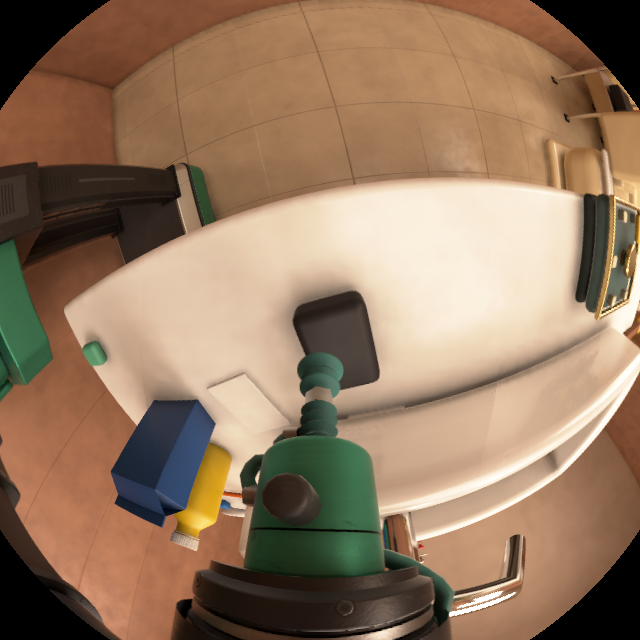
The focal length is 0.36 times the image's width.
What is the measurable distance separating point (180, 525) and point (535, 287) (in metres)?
0.511

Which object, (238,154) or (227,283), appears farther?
(238,154)

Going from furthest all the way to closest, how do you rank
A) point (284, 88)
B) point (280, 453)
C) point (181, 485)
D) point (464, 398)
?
1. point (284, 88)
2. point (464, 398)
3. point (181, 485)
4. point (280, 453)

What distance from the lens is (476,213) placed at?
14.4 cm

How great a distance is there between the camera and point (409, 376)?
22.1 cm

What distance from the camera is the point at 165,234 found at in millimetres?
724

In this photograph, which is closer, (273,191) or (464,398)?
(464,398)

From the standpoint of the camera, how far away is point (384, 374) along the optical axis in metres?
0.219

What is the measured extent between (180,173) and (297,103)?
1.902 ft

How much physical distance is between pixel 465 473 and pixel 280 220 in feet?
0.849

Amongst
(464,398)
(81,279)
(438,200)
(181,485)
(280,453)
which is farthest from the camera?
(81,279)

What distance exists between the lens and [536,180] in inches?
28.80

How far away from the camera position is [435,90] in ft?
1.964

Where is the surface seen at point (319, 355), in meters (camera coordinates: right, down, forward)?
(0.000, 0.018, 0.115)

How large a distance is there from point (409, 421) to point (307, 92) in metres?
1.195

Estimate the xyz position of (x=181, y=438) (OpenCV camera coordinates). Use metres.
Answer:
(-0.148, 0.127, 0.193)

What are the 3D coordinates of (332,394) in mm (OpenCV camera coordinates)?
(6, 37, 109)

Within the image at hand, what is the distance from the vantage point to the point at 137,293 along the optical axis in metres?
0.180

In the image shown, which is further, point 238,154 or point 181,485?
point 238,154

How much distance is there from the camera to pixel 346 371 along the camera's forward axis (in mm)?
179

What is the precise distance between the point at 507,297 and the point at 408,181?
0.151 meters

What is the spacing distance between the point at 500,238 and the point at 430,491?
228mm

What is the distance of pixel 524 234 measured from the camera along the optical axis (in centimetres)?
14.7
